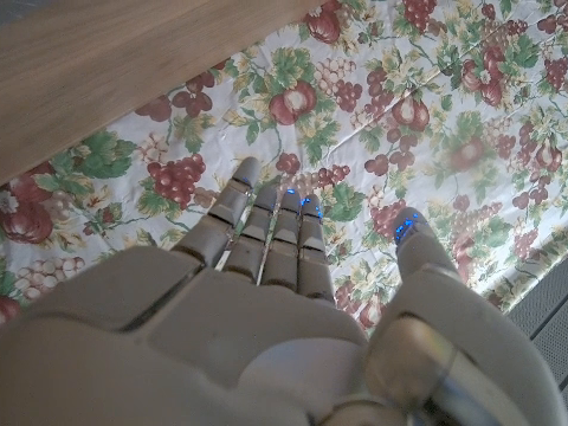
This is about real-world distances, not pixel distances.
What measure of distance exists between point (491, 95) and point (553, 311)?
4.068 feet

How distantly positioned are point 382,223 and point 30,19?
53.5cm

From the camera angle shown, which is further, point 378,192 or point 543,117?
point 543,117

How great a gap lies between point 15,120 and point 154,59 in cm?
15.3

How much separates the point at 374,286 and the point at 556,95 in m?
0.663

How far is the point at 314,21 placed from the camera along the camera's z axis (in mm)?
506

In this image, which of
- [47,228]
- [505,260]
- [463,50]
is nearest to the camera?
[47,228]

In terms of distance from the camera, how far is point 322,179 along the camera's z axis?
0.524 meters

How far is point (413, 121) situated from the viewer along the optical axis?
1.776ft

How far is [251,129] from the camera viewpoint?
0.498 meters

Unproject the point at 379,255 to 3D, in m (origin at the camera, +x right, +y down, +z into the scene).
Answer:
(0.211, 0.086, 0.555)

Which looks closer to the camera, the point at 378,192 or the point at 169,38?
the point at 169,38

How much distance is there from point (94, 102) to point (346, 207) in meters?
0.417

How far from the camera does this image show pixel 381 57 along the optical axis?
52.8 cm

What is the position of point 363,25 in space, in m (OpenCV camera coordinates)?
(0.161, -0.343, 0.520)

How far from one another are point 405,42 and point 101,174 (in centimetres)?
60.9

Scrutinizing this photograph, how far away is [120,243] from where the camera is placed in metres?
0.476

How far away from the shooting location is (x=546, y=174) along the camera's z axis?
1.989 feet

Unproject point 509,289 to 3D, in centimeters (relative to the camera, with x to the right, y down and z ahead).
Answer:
(58.6, 18.4, 61.0)

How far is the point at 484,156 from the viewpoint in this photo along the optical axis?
574 millimetres

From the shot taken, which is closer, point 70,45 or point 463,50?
point 70,45

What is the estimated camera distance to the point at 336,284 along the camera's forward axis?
544mm

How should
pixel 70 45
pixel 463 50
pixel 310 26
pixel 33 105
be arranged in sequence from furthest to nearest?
pixel 463 50
pixel 310 26
pixel 33 105
pixel 70 45
